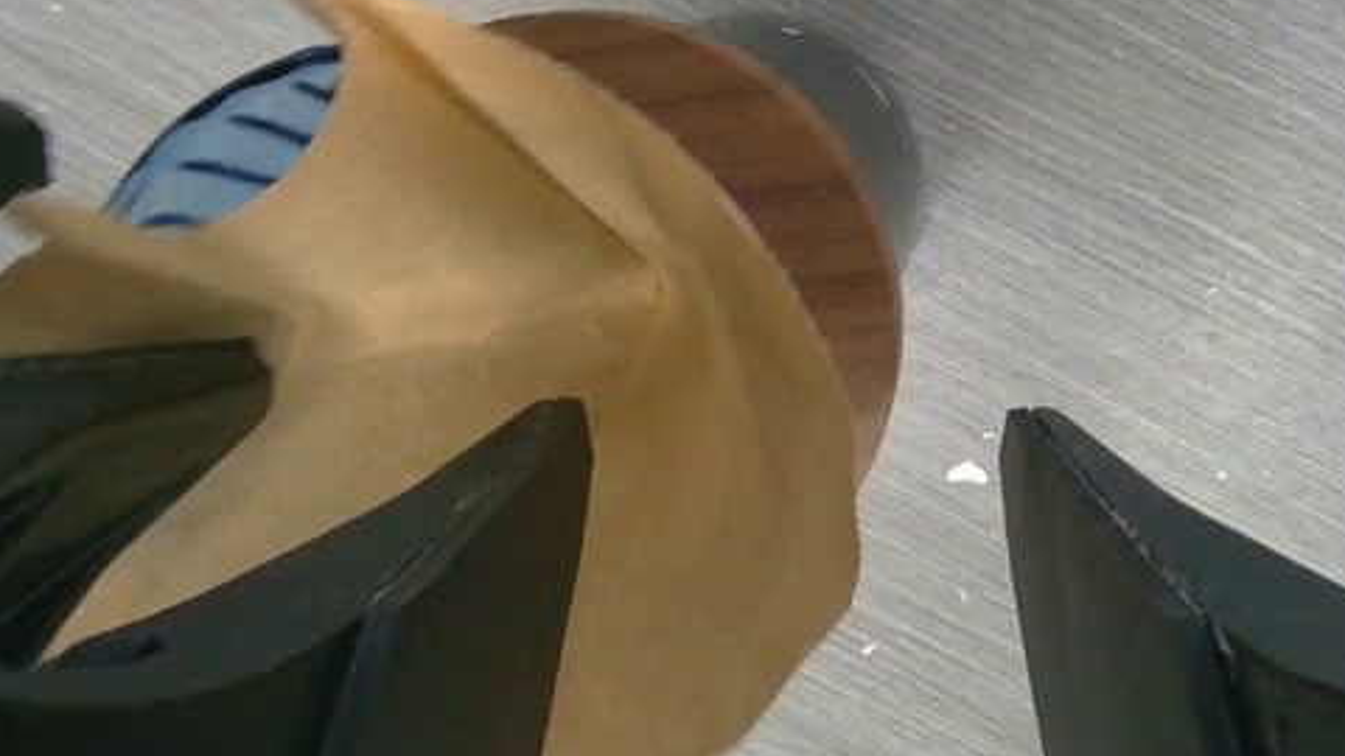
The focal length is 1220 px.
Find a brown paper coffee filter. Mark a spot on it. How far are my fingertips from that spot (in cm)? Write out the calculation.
Where the fingertips would meet: pixel (787, 431), depth ≈ 14.9 cm
Brown paper coffee filter: pixel (491, 256), depth ≈ 13.8 cm
Forward = object depth - fingertip depth = 13.8 - 14.9 = -1.1 cm
Right of the fingertips ≈ -3.3 cm
Down from the fingertips ≈ -2.1 cm
Straight-line distance = sqrt(forward^2 + right^2 + down^2) = sqrt((-1.1)^2 + (-3.3)^2 + (-2.1)^2) = 4.1 cm
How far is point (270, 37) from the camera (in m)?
0.337
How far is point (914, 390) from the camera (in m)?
0.335
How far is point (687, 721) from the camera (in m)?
0.130
